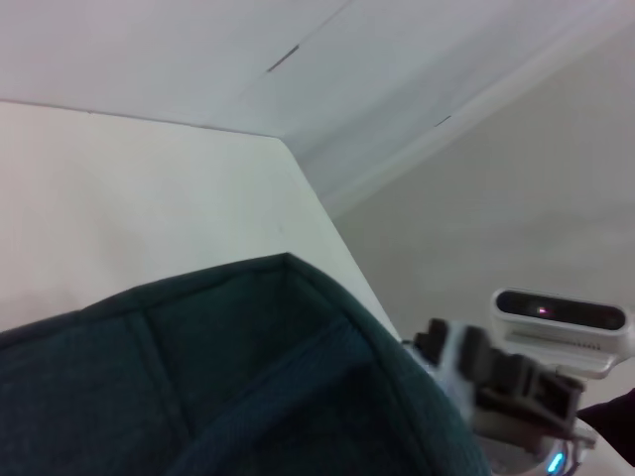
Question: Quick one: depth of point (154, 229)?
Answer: The camera is 53.3cm from point (154, 229).

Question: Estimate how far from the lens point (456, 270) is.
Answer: It's about 159.3cm away.

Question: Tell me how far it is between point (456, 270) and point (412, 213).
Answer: 18.9cm

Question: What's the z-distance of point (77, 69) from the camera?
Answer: I'd estimate 47.4cm.

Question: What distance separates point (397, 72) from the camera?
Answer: It's 84.8cm away.

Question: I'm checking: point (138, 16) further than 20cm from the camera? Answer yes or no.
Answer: Yes.

